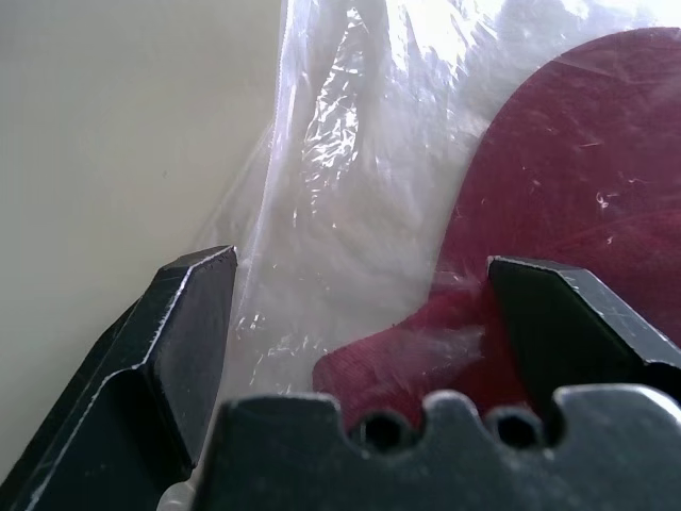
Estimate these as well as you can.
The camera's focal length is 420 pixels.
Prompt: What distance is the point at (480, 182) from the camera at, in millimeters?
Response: 113 mm

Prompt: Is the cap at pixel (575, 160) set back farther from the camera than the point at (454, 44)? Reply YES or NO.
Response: NO

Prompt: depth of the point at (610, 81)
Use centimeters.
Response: 11.1 cm

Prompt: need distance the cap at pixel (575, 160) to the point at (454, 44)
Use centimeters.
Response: 5.9 cm

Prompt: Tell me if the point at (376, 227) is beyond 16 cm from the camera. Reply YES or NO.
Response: NO

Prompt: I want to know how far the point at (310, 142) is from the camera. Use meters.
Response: 0.128 m

